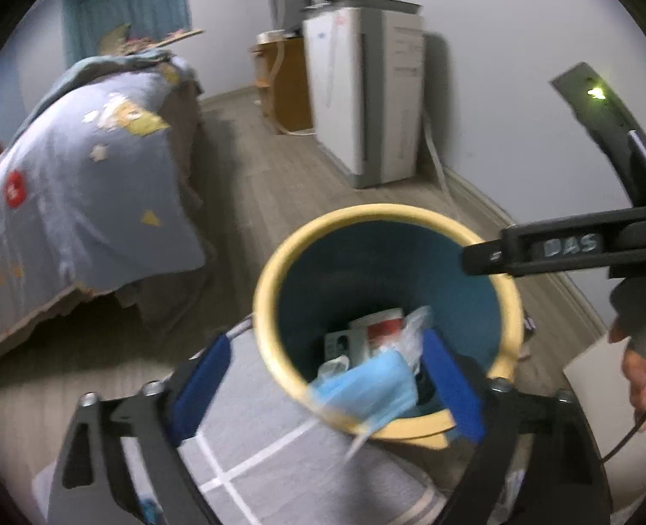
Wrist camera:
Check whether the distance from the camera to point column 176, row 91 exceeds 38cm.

yes

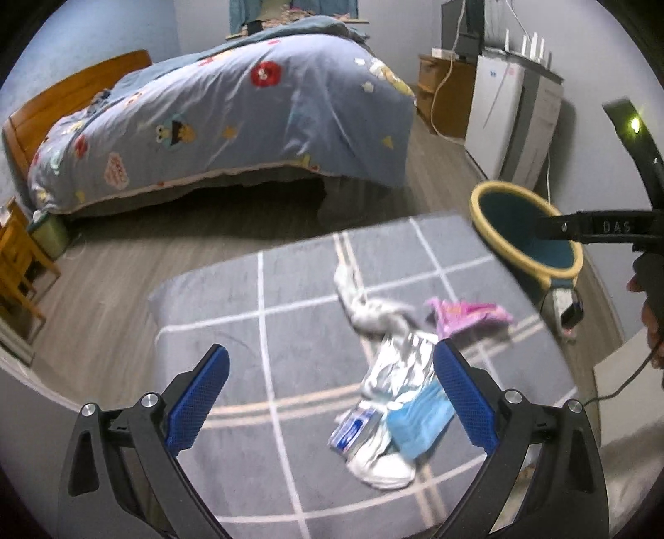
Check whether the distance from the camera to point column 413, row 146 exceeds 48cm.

yes

